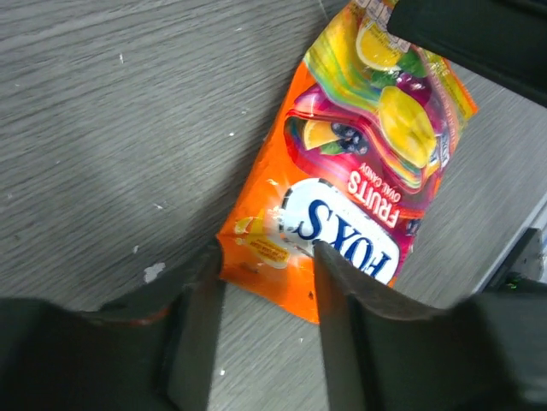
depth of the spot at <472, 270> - 12.3 in.
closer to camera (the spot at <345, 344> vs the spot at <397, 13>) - The spot at <345, 344>.
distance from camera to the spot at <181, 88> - 5.3 in.
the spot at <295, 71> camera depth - 6.5 in.
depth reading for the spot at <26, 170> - 4.2 in.
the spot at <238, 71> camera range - 5.8 in.
